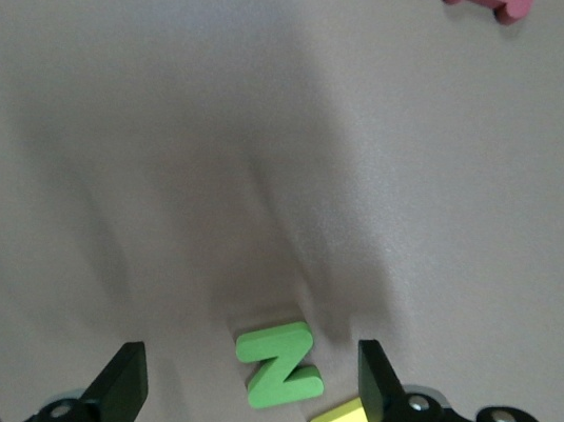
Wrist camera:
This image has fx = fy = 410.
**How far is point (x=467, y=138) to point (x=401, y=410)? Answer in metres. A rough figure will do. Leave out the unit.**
0.11

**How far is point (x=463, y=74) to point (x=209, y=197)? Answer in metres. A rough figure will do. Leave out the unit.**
0.11

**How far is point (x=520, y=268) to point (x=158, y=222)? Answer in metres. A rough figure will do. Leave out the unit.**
0.15

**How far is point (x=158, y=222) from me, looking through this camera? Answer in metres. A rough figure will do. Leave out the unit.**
0.16

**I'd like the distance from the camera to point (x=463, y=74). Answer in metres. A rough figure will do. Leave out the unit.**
0.16

